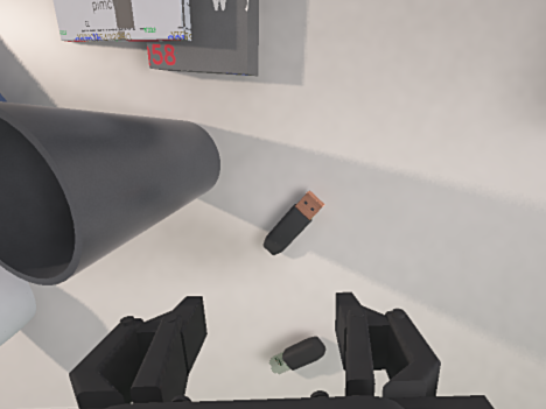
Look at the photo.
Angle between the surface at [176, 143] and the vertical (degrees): 6
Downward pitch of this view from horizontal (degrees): 61
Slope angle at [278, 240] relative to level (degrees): 1
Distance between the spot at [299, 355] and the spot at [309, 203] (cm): 10.7
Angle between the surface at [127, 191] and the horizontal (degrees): 84
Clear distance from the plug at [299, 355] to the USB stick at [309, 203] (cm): 6.4
